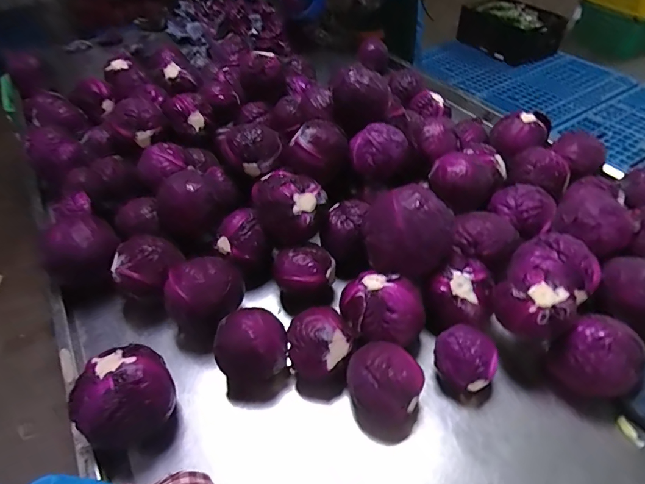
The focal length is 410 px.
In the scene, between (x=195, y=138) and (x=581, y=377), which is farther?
(x=195, y=138)

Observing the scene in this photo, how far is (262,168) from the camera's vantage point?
80.2cm

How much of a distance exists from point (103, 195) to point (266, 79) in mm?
493

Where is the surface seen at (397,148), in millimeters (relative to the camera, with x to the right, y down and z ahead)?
(140, -174, 768)

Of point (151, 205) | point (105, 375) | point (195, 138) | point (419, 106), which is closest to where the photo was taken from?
point (105, 375)

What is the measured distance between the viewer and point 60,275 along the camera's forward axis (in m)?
0.725

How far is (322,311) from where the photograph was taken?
0.593 m

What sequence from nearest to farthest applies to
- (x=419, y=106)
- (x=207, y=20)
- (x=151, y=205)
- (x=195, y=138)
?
(x=151, y=205) < (x=195, y=138) < (x=419, y=106) < (x=207, y=20)

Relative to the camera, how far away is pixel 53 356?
153.5cm

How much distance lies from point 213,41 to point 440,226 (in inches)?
54.25

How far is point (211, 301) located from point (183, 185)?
210 millimetres

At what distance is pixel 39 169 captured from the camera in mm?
973

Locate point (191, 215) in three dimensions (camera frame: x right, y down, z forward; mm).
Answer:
(-232, -47, 727)

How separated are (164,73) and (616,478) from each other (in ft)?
3.660

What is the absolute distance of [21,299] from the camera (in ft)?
5.172

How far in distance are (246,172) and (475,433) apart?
1.893 ft

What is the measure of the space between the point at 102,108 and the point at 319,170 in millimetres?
714

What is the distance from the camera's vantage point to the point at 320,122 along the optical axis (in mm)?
795

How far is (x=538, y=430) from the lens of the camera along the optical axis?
0.574 meters

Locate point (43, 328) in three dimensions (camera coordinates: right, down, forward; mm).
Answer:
(-1038, 323, 1536)

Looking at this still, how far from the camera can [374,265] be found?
66.7cm

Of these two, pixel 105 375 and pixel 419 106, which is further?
pixel 419 106
